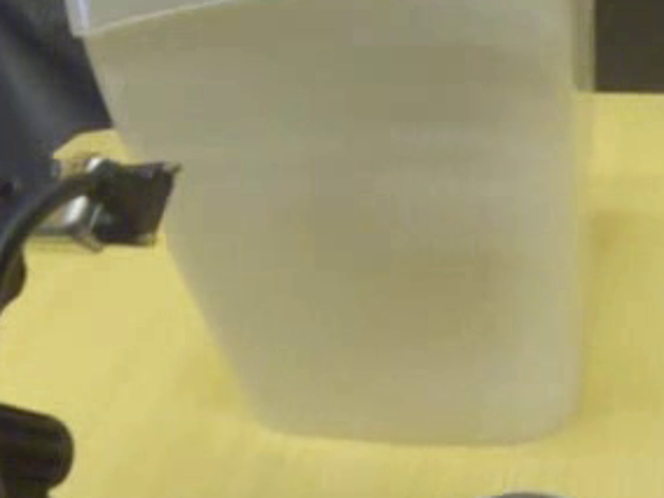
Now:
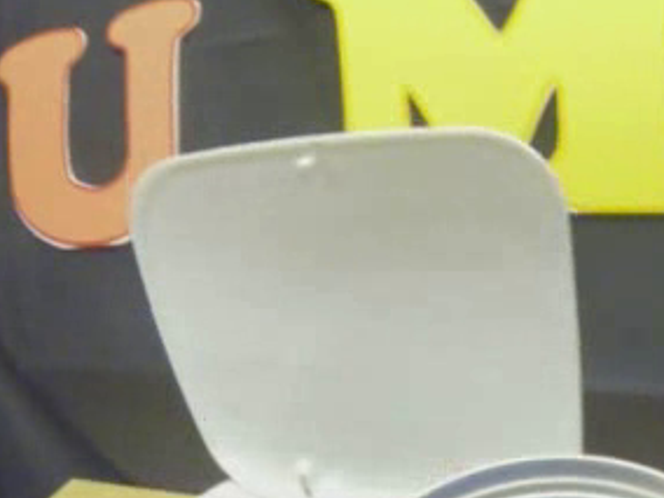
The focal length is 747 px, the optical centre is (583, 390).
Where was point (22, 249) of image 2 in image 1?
out of view
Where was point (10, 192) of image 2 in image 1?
out of view
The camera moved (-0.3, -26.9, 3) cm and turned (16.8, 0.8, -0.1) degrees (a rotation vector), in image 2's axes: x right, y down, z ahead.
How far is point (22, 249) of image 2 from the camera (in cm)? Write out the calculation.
Same point in image 1: out of view, so can't triangulate
Depth by eye ≈ 67.7 cm
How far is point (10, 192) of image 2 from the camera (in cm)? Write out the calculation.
Same point in image 1: out of view, so can't triangulate
Depth by eye ≈ 65.1 cm
